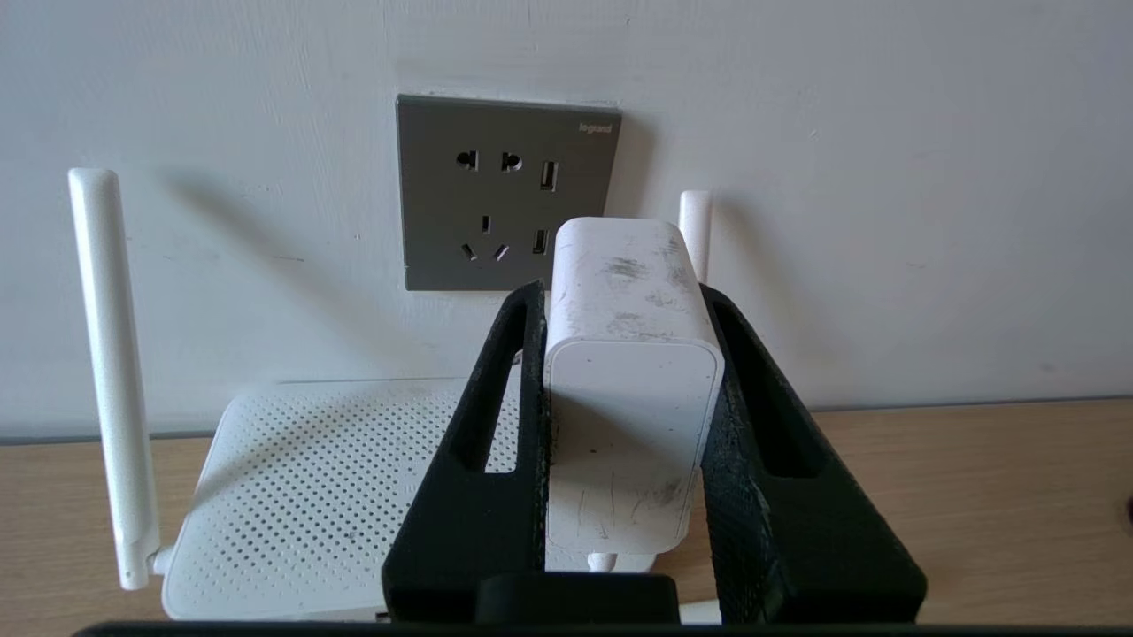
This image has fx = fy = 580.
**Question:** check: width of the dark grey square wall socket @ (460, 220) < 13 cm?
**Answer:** Yes

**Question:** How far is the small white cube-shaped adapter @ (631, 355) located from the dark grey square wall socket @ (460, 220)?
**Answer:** 18 cm

